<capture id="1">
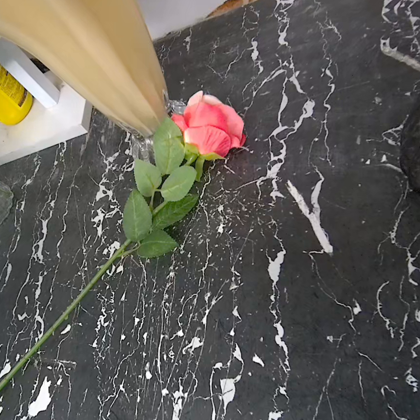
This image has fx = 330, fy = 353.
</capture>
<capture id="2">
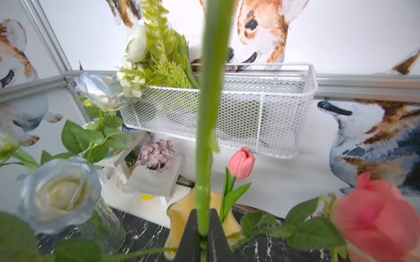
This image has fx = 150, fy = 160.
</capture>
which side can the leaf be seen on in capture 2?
right

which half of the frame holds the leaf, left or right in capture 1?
left

